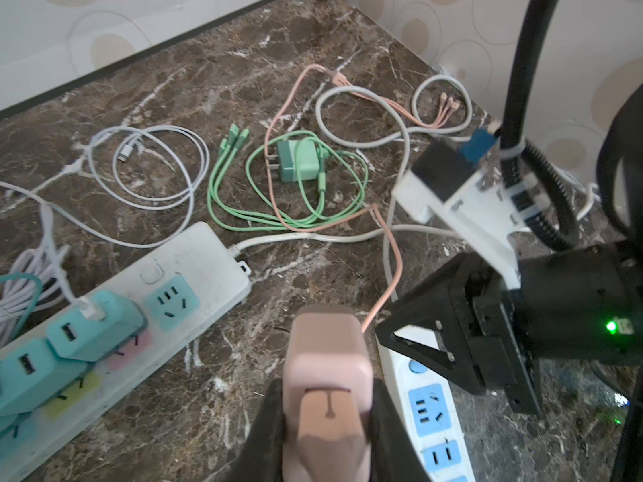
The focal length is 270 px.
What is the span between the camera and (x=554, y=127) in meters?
0.446

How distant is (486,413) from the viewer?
0.270 m

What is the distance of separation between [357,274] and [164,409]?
211mm

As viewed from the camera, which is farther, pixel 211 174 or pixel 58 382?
pixel 211 174

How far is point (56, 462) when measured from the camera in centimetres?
20.7

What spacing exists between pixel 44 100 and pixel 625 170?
509mm

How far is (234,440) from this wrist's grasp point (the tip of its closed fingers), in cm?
18.8

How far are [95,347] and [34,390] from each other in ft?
0.115

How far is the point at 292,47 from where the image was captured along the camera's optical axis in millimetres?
418

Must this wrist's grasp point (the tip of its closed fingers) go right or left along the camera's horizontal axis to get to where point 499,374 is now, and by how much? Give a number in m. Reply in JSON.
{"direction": "right", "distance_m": 0.100}

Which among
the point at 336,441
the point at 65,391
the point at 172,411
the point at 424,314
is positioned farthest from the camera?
the point at 172,411

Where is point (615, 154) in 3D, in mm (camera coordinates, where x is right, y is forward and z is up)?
(108, 97, 30)

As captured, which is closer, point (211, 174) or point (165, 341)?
point (165, 341)

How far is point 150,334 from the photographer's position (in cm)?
22.1

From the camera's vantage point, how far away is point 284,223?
30.2cm

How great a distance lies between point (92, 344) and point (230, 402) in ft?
0.378

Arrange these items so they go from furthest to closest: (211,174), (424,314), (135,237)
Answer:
(211,174) > (135,237) > (424,314)

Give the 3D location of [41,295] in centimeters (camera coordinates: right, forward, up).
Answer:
(-23.6, 23.0, -4.3)

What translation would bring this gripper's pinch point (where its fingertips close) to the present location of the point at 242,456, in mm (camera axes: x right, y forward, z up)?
(-18, -32, 5)

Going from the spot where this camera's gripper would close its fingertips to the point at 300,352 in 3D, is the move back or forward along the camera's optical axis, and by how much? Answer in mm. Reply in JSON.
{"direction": "back", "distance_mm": 20}

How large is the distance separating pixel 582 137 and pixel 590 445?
0.412 metres

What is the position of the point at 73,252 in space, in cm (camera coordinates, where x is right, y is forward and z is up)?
(-23.9, 26.3, -1.0)

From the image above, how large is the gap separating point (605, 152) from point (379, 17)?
1.906 feet

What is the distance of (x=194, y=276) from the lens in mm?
243

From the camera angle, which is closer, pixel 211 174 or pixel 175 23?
pixel 211 174

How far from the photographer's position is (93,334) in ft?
0.578

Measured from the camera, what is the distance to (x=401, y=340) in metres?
0.209
